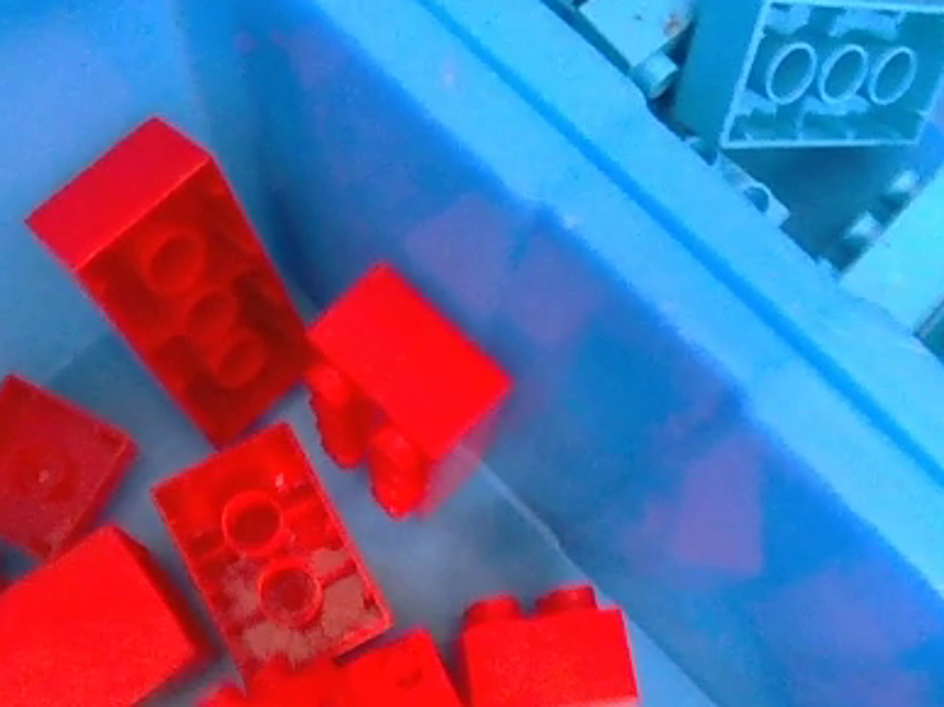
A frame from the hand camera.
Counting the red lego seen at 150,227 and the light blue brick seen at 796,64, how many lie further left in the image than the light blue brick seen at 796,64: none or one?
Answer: one
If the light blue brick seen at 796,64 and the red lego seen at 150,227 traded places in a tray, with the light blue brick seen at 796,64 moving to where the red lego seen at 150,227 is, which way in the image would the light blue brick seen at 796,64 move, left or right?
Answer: left
